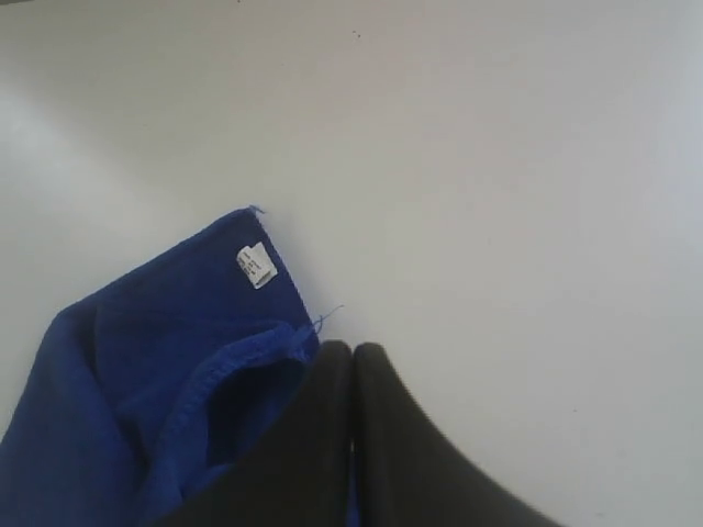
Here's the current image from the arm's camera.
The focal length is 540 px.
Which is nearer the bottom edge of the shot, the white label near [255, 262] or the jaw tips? The jaw tips
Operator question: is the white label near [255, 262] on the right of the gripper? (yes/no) No
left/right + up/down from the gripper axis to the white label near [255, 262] Left: 5.6 centimetres, then down: 5.8 centimetres
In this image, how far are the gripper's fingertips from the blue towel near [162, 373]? ~23.8 centimetres
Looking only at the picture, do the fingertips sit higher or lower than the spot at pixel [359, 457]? Higher
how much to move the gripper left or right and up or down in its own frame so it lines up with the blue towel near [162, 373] Left: 11.0 centimetres, then down: 11.5 centimetres
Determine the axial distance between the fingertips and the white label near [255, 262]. ~21.1 centimetres
